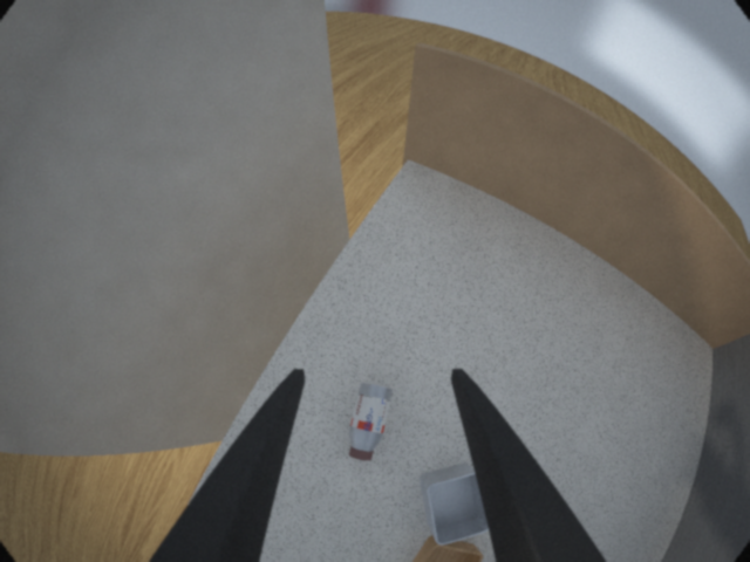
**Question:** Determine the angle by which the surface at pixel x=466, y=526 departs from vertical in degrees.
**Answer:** Roughly 0 degrees

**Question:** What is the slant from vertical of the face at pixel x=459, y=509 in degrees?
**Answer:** Roughly 90 degrees

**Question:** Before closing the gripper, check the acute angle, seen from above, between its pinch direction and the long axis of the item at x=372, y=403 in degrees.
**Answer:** Roughly 78 degrees

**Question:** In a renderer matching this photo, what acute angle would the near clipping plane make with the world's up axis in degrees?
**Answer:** Roughly 66 degrees

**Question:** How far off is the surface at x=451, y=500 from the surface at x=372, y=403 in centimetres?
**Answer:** Roughly 19.1 cm

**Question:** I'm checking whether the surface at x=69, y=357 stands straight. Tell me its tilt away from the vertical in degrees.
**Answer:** Roughly 0 degrees

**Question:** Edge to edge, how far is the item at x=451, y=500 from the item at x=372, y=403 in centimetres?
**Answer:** Roughly 7.3 cm

